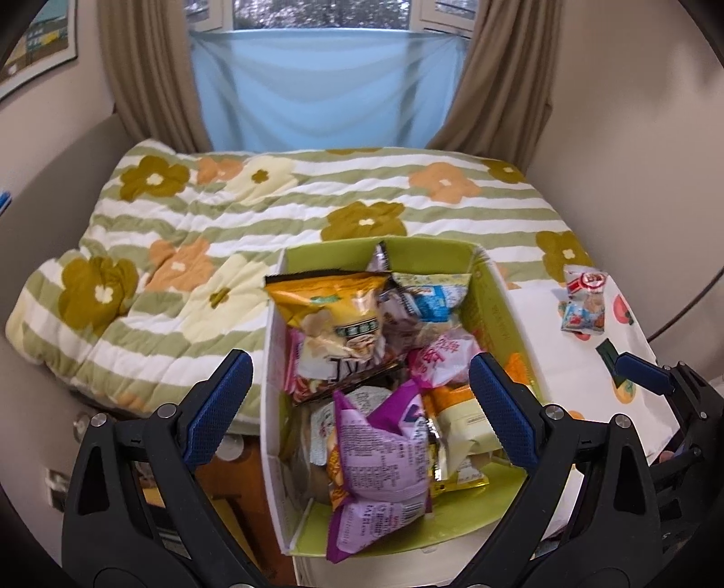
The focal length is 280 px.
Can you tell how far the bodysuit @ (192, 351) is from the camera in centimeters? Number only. Bodysuit not found.
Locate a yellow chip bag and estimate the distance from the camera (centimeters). (335, 308), 22.8 cm
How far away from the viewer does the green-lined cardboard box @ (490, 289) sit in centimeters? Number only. 31.9
